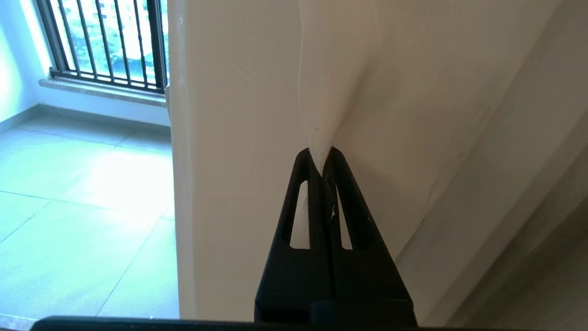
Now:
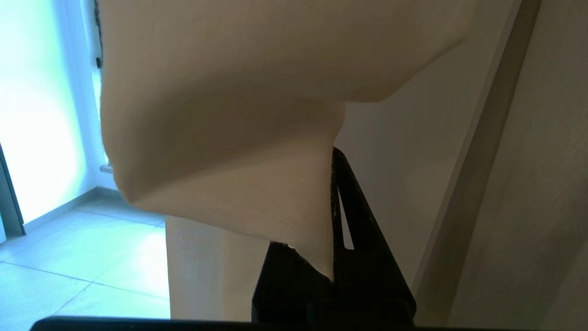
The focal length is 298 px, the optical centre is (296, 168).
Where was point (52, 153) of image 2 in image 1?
out of view
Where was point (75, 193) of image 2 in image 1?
[13, 110]
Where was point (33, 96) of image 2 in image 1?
out of view
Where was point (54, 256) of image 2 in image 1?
[3, 175]
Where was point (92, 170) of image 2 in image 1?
[30, 85]
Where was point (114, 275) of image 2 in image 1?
[75, 193]
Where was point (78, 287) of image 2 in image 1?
[38, 204]
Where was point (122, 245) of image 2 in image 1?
[80, 164]
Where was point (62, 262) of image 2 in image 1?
[13, 181]
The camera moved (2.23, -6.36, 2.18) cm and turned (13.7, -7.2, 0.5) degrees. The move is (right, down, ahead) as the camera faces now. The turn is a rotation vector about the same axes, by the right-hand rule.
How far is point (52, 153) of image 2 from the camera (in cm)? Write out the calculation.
Same point in image 1: out of view, so can't triangulate
Depth by eye ≈ 209.8 cm
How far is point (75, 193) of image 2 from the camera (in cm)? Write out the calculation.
Same point in image 1: (13, 110)
Lens distortion: too large to triangulate
Depth by eye ≈ 234.0 cm
